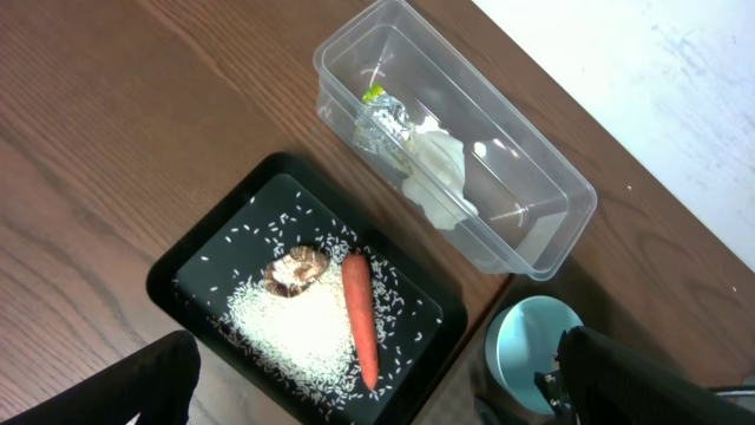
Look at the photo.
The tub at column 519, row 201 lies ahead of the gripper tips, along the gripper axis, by 38.2 cm.
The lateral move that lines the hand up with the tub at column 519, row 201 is 18.0 cm right.
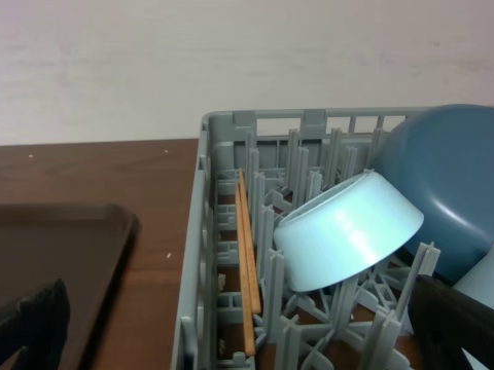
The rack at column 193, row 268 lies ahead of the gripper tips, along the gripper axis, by 8.8 cm.
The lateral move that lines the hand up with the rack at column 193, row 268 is 2.8 cm left.
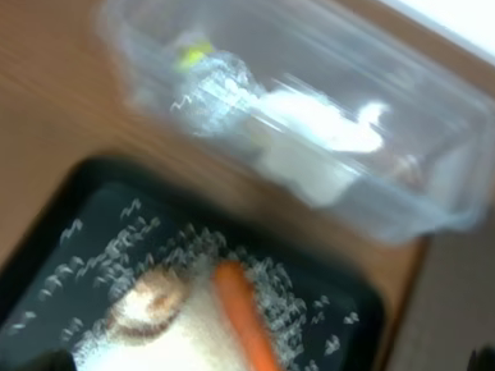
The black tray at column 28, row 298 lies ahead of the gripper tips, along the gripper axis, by 17.6 cm.
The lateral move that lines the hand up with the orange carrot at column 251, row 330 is 1.7 cm left.
